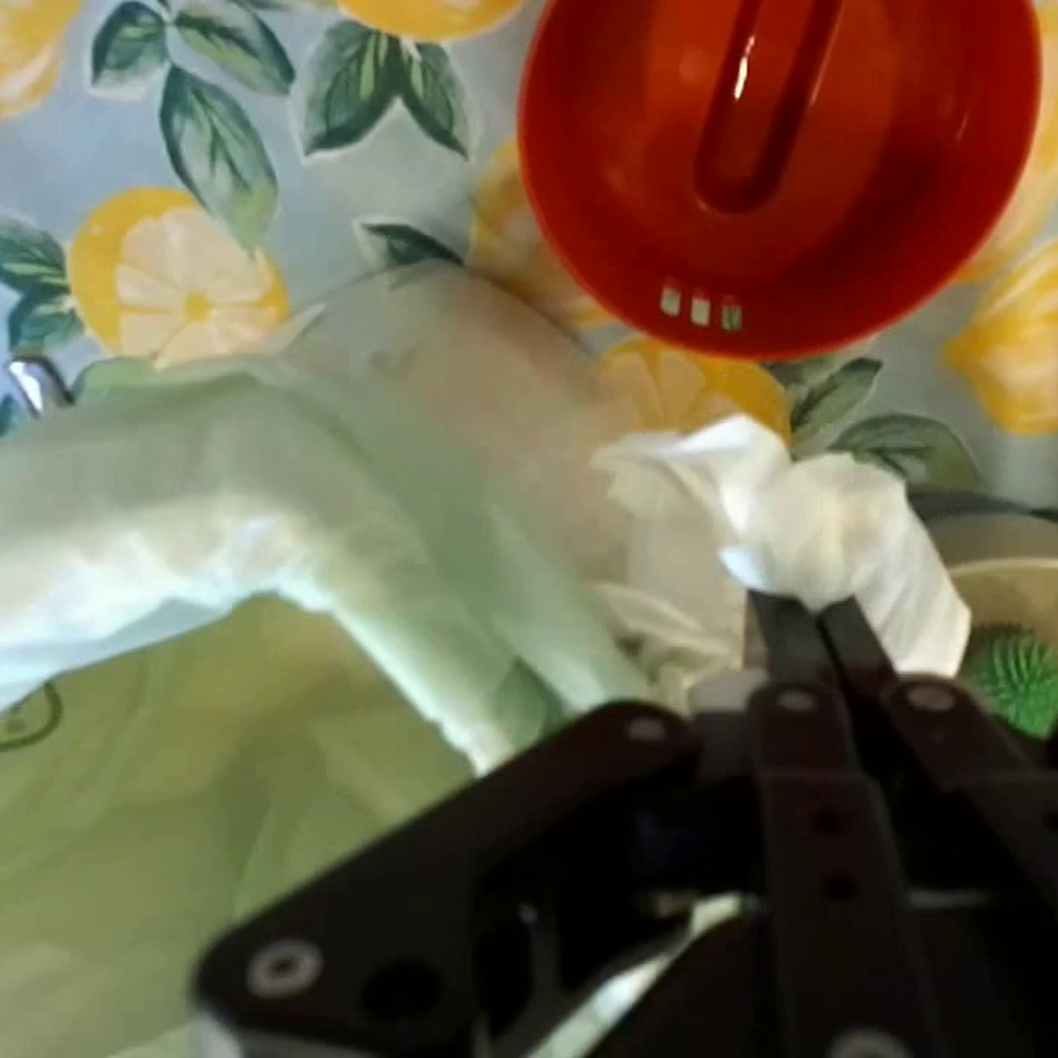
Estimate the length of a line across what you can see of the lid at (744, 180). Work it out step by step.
Real size ≈ 12.6 cm
Endpoints: (523, 180), (1017, 180)
Size in the image = 1017 - 523 = 494 px
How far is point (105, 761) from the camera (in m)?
0.376
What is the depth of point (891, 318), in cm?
27.9
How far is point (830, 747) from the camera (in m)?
0.116
